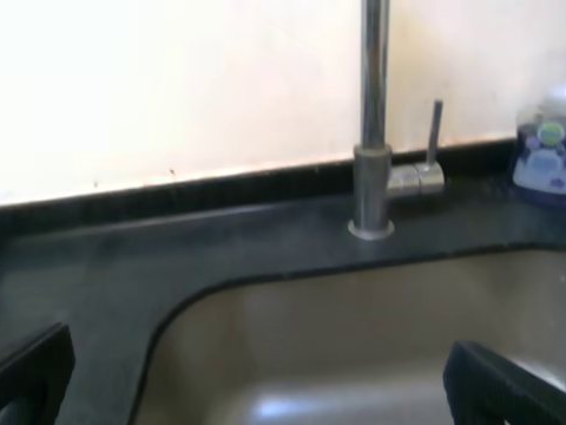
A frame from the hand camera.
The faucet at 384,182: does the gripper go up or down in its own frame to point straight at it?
For pointing at the faucet at 384,182, the required vertical shift in the tool frame is down.
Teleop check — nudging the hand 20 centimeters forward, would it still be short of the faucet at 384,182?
Yes
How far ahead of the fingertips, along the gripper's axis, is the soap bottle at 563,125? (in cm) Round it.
32 centimeters along the approach axis.
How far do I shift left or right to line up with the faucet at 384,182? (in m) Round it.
For the faucet at 384,182: 0.12 meters to the right.
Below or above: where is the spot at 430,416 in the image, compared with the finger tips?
The spot at 430,416 appears below the finger tips in the image.
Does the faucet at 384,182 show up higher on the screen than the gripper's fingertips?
Yes.
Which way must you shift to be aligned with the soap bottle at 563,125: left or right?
I'd say right.
